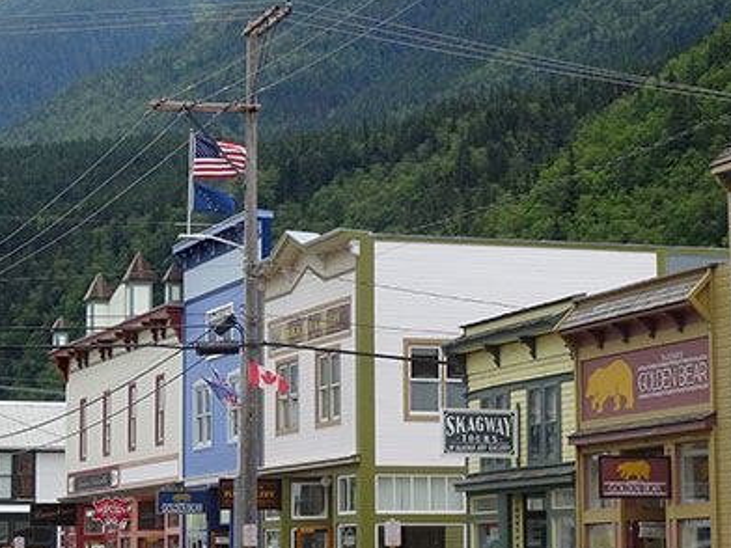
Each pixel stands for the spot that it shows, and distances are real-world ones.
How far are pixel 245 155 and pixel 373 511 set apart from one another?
9.39 metres

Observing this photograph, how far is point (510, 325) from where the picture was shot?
39.0 metres

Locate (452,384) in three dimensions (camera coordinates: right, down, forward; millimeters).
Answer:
(2098, 2680, 47332)

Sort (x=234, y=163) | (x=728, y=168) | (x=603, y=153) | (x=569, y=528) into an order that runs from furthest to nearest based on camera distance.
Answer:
1. (x=603, y=153)
2. (x=234, y=163)
3. (x=569, y=528)
4. (x=728, y=168)

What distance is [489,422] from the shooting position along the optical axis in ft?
125

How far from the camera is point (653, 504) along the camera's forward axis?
34.1 m

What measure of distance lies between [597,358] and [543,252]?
1263 cm

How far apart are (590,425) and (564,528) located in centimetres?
244

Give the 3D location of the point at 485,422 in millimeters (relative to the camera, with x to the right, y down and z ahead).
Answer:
(2335, 2875, 38013)

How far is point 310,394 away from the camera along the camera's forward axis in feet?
162

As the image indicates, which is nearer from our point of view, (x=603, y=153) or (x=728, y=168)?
(x=728, y=168)

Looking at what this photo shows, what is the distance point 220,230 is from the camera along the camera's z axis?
55.0 m

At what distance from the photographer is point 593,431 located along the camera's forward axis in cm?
3507

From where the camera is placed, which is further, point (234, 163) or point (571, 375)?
point (234, 163)

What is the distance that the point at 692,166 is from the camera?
71.1 metres

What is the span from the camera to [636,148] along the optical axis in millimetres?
74922

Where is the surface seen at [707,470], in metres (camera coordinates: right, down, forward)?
(5.62, 3.23, 32.14)

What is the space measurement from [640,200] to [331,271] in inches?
1029

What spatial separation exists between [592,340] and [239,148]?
37.5 feet

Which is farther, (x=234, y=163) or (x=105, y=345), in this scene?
(x=105, y=345)

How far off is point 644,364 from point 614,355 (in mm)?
1057

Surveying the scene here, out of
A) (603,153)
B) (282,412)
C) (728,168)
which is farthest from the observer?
(603,153)

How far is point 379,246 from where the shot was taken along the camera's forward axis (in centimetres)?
4689
